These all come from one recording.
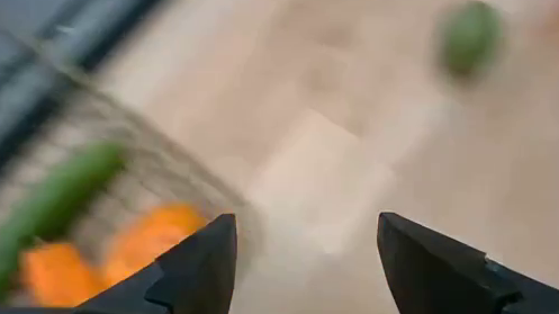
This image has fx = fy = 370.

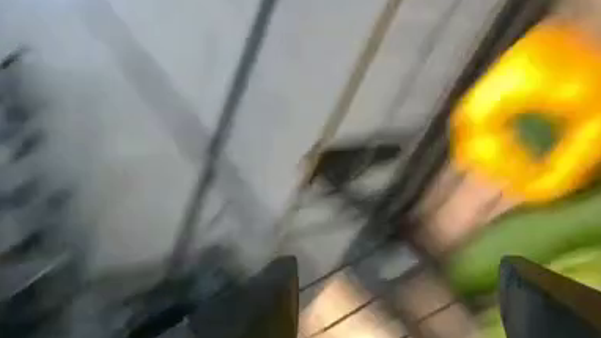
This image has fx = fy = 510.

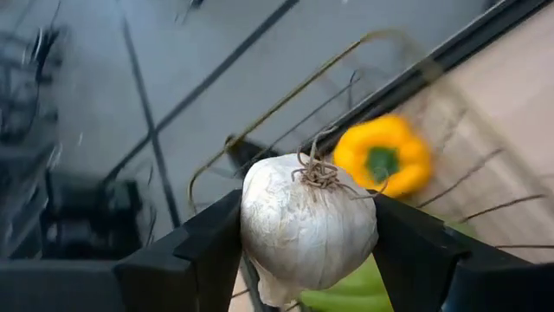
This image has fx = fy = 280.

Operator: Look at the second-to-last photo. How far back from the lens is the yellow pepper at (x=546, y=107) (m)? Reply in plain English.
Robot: From the lens, the yellow pepper at (x=546, y=107) is about 0.216 m away.
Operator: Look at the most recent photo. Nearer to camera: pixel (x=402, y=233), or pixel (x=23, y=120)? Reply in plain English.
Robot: Checking pixel (x=402, y=233) against pixel (x=23, y=120), the one with less depth is pixel (x=402, y=233).
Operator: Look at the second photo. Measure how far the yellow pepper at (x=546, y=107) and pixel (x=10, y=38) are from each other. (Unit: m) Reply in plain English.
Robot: Between the yellow pepper at (x=546, y=107) and pixel (x=10, y=38), the distance is 4.072 m.
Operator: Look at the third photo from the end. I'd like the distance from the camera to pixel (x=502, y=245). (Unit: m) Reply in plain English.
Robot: Along the camera's viewing axis, pixel (x=502, y=245) is 0.282 m out.
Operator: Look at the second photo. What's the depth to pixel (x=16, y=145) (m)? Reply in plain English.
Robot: The depth of pixel (x=16, y=145) is 3.845 m.
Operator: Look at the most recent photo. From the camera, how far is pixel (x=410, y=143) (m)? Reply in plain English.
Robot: From the lens, pixel (x=410, y=143) is about 0.215 m away.
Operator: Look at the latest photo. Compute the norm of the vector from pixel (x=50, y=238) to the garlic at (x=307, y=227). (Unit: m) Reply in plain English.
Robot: The distance separating pixel (x=50, y=238) and the garlic at (x=307, y=227) is roughly 1.916 m.
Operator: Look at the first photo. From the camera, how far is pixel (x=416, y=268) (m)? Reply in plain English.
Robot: The distance from the camera to pixel (x=416, y=268) is 0.081 m.
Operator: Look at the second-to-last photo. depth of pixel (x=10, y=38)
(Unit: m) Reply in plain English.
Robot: From where the picture was taken, pixel (x=10, y=38) is about 3.648 m away.
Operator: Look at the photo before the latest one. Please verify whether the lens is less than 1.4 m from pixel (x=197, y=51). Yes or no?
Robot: No.
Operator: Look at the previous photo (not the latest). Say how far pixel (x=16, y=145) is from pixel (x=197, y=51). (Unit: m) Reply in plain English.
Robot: The distance of pixel (x=16, y=145) from pixel (x=197, y=51) is about 2.400 m.
